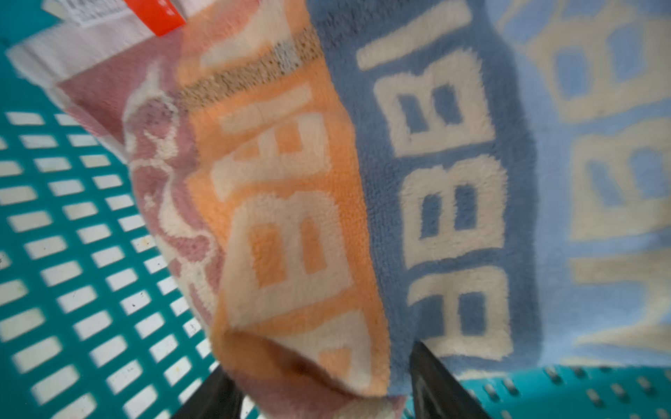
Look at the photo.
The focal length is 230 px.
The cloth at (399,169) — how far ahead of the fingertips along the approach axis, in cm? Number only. 1.7
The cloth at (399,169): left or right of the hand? right
